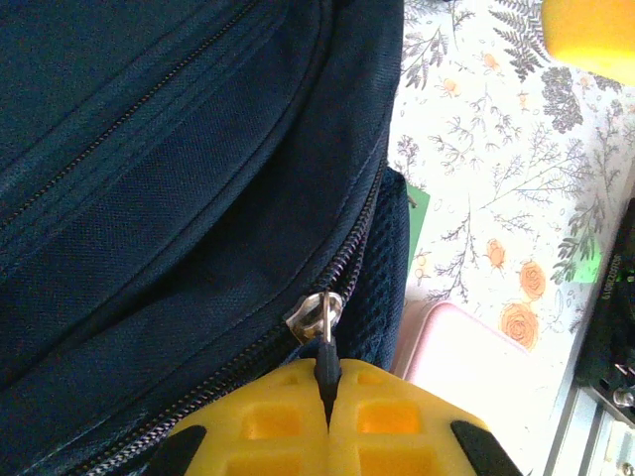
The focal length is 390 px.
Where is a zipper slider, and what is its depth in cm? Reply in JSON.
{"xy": [305, 322], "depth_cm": 8.7}
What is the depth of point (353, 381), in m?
0.079
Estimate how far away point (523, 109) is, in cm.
32.9
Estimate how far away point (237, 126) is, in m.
0.120
